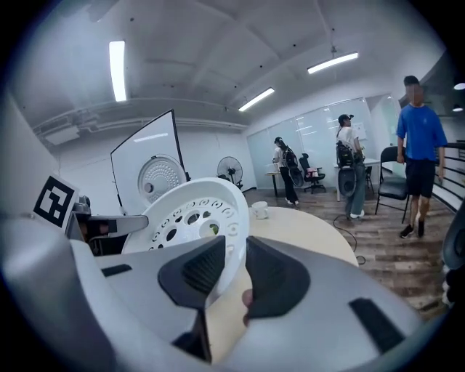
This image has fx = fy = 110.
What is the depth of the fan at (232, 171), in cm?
291.3
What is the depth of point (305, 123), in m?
2.813
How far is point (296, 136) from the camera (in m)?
3.121
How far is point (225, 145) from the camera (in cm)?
409.5
